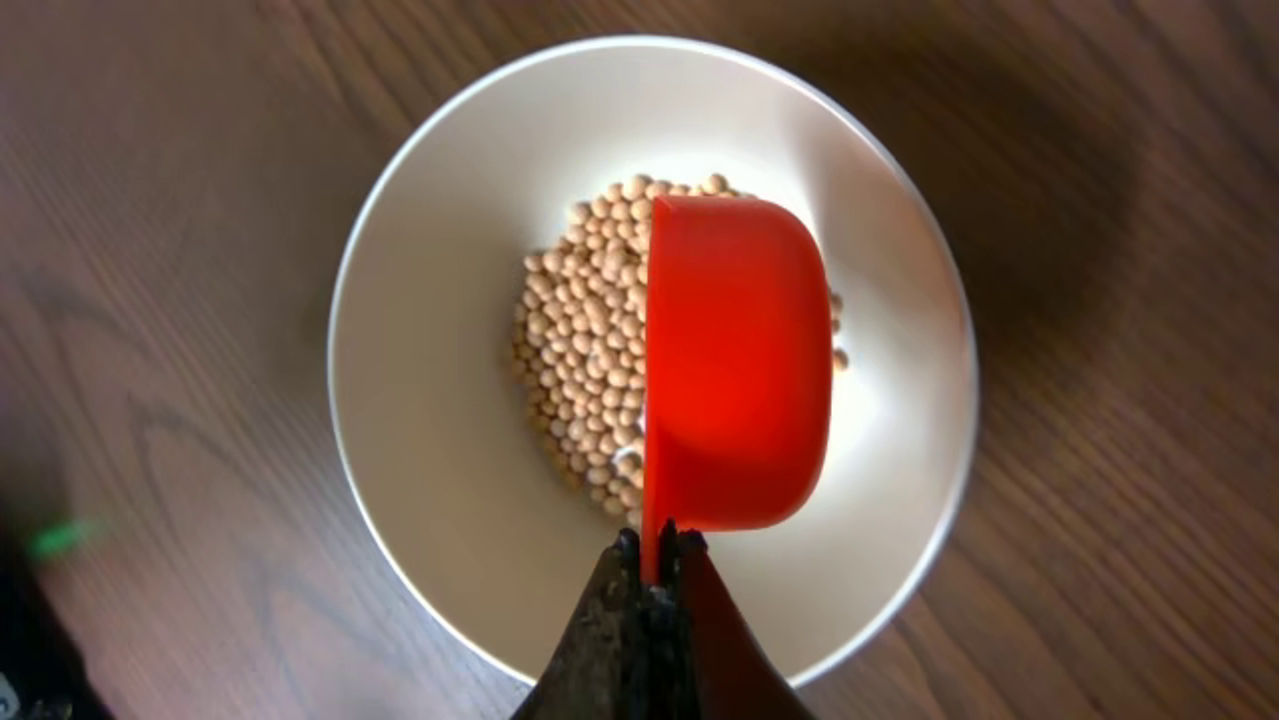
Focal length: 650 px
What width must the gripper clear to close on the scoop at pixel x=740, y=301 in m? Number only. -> 0.029
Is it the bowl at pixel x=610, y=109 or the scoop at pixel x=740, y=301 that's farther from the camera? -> bowl
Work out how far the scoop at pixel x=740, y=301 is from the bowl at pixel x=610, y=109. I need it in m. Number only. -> 0.099
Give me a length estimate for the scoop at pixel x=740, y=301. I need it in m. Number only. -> 0.054
